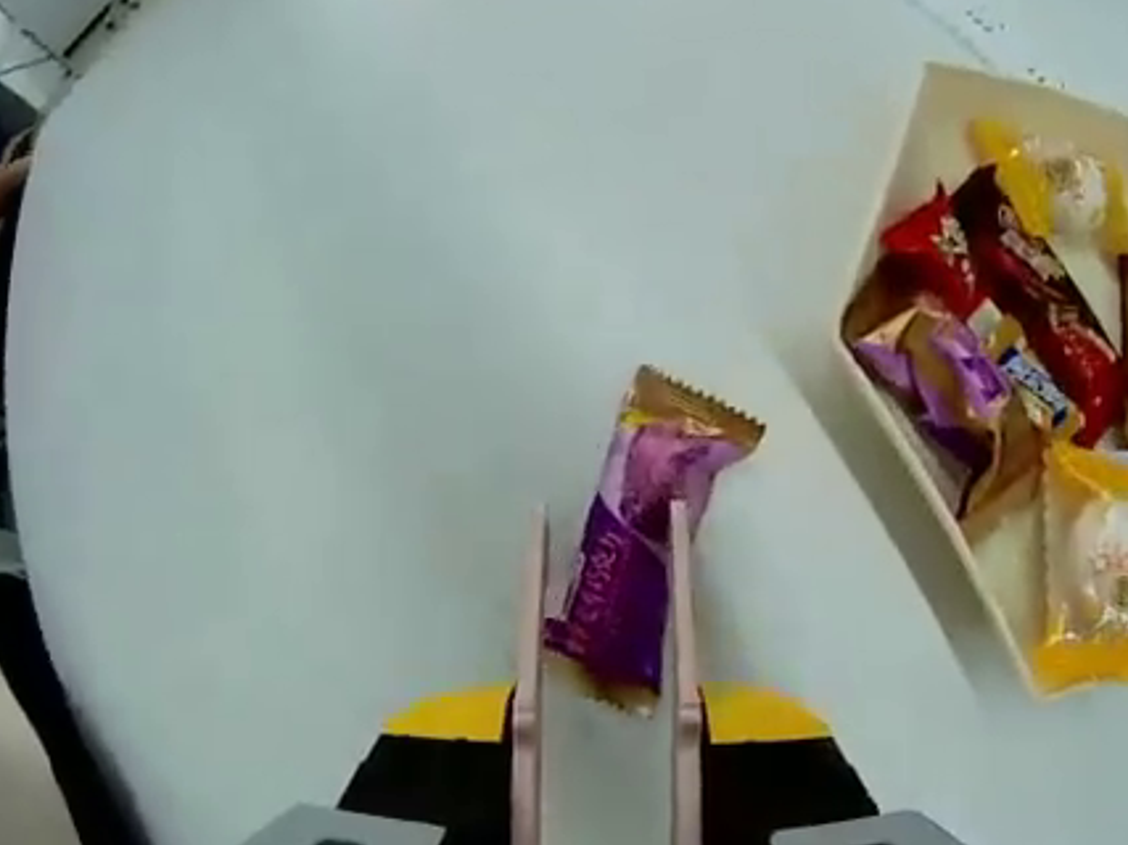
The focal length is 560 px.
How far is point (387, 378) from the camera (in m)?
0.167
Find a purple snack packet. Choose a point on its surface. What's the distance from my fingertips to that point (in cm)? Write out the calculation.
Where the fingertips would meet: pixel (656, 652), depth ≈ 12.8 cm
Purple snack packet: pixel (680, 434), depth ≈ 14.5 cm
Forward = object depth − fingertip depth = 14.5 − 12.8 = 1.7 cm
Right of the fingertips ≈ 0.7 cm
Down from the fingertips ≈ -5.3 cm
Total distance = √(forward² + right² + down²) = √(1.7² + 0.7² + (-5.3)²) = 5.6 cm
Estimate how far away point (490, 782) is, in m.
0.066
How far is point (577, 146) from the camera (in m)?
0.174
